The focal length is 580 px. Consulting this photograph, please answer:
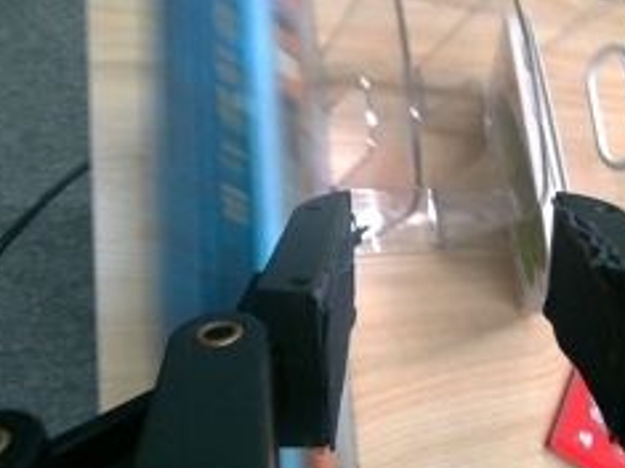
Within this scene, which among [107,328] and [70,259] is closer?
[107,328]

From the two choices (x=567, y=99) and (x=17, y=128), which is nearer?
(x=567, y=99)

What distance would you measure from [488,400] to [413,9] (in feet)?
0.896

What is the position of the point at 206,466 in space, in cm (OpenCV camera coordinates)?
(-0.9, 2.1, 5.3)

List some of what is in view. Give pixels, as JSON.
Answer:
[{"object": "blue picture book", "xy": [227, 113]}]

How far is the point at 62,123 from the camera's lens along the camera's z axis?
99.4 cm

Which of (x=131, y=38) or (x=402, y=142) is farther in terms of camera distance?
(x=402, y=142)

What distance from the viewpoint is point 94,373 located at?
93.1cm

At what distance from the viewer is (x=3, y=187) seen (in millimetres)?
950

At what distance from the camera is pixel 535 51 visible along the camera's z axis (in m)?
0.309

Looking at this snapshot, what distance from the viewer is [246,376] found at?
0.214 ft

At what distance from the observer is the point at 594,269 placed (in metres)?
0.084

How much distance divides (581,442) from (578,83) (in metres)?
0.264

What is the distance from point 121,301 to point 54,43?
0.818 meters

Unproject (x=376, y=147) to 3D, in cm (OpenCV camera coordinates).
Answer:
(4.7, -6.3, 41.8)

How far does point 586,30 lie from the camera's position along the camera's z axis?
0.375 metres

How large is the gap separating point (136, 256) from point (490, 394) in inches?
10.12

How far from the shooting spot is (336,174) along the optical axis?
0.405 m
